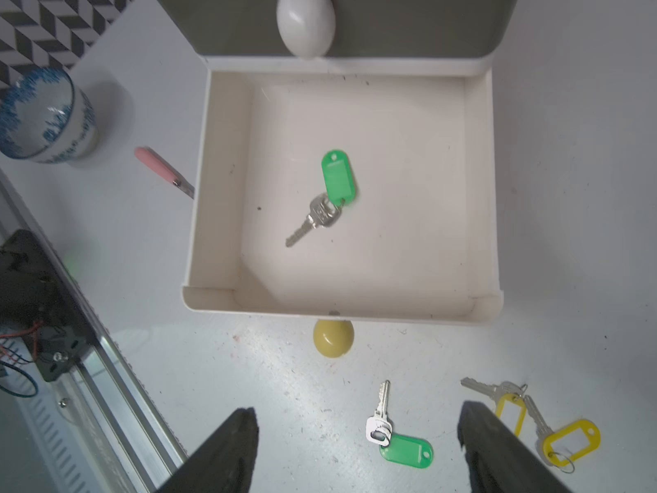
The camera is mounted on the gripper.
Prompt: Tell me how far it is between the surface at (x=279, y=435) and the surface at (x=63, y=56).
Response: 58.3 cm.

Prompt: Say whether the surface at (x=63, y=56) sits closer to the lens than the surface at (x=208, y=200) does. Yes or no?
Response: No.

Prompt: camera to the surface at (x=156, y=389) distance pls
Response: 31.9 cm.

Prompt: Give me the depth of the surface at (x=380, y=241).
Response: 24.0 cm.

